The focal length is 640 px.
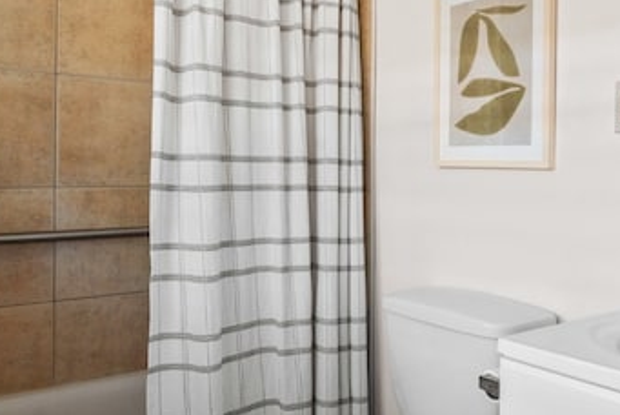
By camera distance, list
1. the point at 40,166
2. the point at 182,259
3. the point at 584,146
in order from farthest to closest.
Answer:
the point at 40,166 → the point at 182,259 → the point at 584,146

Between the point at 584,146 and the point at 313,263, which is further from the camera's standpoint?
the point at 313,263

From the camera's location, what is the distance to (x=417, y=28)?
1.90 meters

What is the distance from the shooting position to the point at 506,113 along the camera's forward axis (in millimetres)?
1593

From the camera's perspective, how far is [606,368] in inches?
35.2

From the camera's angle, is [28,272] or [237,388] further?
[28,272]

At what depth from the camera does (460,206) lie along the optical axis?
1.76 m

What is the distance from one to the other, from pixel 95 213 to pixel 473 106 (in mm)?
1417

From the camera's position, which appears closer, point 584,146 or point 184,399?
point 584,146

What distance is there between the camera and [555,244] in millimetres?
1477

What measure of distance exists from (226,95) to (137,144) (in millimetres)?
731

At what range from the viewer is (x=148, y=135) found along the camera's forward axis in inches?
98.1

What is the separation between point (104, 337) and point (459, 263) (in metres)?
1.37

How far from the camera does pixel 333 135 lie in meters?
2.02

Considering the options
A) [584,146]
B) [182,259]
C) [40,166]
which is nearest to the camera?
[584,146]

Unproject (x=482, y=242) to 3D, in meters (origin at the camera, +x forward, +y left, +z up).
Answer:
(1.68, -0.46, -0.09)

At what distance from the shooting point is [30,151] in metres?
2.27

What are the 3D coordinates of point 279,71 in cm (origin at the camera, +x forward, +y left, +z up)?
(191, 9, 40)

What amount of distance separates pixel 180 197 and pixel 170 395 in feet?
1.74

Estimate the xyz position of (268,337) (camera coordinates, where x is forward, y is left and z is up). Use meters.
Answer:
(1.97, 0.12, -0.39)

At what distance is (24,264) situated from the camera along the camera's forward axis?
2.30 meters

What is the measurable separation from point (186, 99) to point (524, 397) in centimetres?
118

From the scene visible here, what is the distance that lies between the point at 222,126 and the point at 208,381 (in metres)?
0.70
